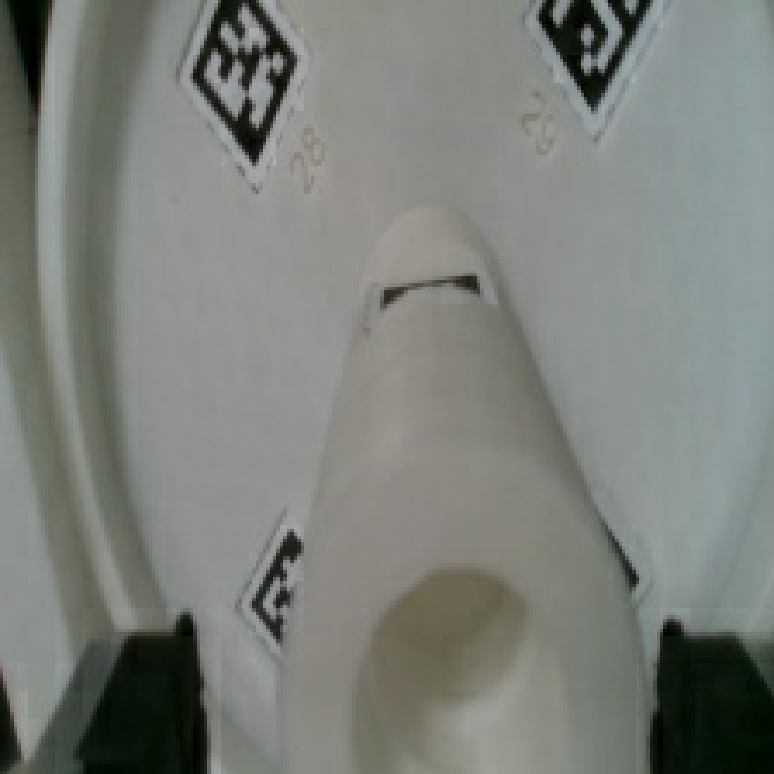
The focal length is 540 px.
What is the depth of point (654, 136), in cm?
14.1
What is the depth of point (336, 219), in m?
0.149
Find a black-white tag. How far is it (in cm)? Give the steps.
Position in the image: (247, 67)
Edges: (183, 64), (296, 106)
Apparent span = √((296 − 183)² + (106 − 64)²) = 121 px
True span ≈ 3.0 cm
Depth = focal length × true span / apparent span = 540 × 3.0 / 121 = 13.4 cm
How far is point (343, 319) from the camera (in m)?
0.154
